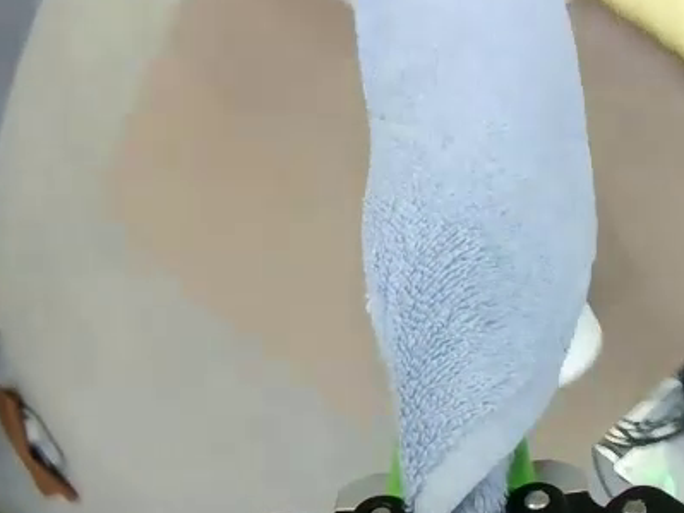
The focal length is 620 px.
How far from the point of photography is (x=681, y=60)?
433mm

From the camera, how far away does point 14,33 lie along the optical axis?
1.761 m

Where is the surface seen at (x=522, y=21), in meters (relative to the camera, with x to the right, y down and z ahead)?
(0.046, -0.062, 0.149)

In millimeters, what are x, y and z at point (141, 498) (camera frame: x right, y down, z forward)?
(-829, 973, 2313)

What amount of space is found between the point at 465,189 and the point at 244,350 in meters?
1.711

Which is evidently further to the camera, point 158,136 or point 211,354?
point 211,354

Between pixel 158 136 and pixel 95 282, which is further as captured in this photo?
pixel 95 282

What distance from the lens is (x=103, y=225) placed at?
1.851 meters

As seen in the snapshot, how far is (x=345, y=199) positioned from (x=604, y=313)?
0.862ft

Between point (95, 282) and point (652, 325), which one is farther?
point (95, 282)

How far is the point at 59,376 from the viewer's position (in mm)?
2234

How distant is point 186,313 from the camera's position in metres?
1.832

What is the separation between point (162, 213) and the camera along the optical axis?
66.6cm

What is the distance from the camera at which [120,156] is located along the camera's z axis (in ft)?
2.176

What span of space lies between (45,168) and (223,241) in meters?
1.524

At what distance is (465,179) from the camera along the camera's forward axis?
136 mm

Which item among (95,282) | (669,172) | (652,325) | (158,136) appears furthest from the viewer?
(95,282)

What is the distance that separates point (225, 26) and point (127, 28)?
3.934 ft

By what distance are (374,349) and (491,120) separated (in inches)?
19.87

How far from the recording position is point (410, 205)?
0.139m

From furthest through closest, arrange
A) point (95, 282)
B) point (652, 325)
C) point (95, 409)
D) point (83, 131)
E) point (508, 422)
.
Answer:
point (95, 409)
point (95, 282)
point (83, 131)
point (652, 325)
point (508, 422)

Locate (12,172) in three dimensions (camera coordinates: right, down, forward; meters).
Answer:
(-1.154, -0.289, 1.954)

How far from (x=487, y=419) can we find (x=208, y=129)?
54.5 centimetres
